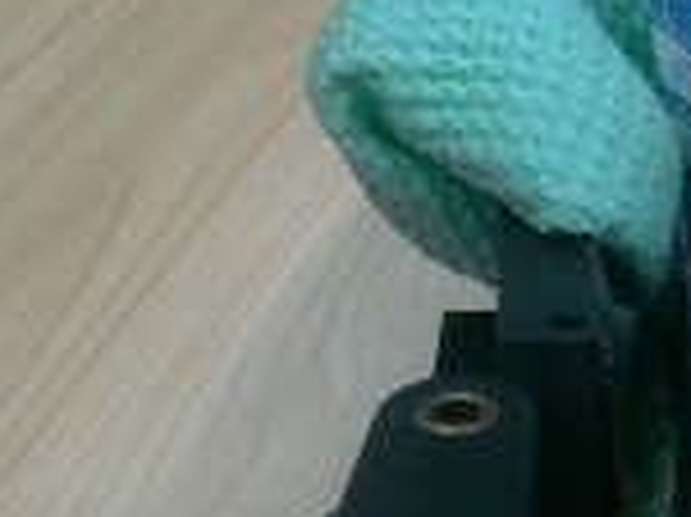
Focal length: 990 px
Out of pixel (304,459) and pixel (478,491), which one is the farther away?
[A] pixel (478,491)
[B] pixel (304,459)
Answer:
[B] pixel (304,459)
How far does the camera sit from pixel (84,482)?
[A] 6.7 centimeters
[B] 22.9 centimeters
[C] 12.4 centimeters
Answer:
[B] 22.9 centimeters
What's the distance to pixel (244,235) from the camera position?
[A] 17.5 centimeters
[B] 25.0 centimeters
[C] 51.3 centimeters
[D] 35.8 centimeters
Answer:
[B] 25.0 centimeters
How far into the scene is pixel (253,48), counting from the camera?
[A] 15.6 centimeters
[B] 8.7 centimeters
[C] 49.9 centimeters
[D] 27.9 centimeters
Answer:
[D] 27.9 centimeters
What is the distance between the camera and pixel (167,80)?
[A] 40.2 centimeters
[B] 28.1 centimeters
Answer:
[B] 28.1 centimeters
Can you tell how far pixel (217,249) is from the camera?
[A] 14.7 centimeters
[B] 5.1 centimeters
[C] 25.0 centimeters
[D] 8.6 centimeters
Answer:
[C] 25.0 centimeters
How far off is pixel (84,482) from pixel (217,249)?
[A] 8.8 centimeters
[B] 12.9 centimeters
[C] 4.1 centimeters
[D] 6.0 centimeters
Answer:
[D] 6.0 centimeters
